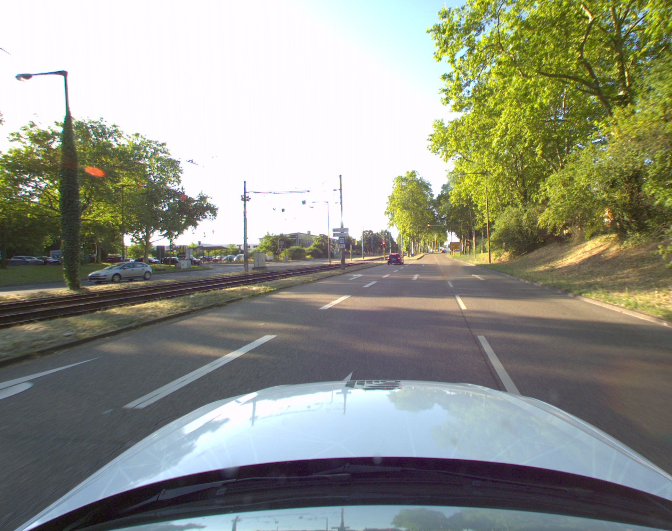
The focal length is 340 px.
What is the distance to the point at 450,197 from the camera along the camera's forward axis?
65281 mm

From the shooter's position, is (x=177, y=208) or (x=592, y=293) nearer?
(x=592, y=293)

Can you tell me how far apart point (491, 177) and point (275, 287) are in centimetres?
2882

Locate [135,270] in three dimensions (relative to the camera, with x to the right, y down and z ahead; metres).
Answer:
(-14.93, 0.30, 27.06)

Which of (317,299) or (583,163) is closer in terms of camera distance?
(317,299)

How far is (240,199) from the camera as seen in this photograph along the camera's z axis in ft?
100

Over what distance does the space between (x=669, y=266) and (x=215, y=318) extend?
14820 mm

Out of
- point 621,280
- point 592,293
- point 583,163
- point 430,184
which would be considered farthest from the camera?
point 430,184

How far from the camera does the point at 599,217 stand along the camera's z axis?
640 inches

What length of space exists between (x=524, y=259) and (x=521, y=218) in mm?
8101

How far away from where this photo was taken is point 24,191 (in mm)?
32950

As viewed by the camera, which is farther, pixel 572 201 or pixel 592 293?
pixel 572 201

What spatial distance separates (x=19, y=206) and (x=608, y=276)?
51719 millimetres

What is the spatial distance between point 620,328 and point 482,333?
2.70 meters

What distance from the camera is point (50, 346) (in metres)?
5.96

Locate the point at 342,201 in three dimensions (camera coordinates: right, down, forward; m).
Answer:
(0.67, -5.41, 28.56)

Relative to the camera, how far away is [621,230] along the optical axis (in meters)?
16.3

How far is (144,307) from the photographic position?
30.2ft

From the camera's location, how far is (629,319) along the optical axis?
6686mm

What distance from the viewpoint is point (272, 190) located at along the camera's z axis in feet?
99.9

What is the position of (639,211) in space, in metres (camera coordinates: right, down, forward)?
(15.26, -2.67, 15.41)

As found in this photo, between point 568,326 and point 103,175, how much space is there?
127 ft

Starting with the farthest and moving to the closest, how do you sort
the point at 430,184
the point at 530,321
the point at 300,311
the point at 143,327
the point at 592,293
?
the point at 430,184 > the point at 592,293 > the point at 300,311 > the point at 143,327 > the point at 530,321
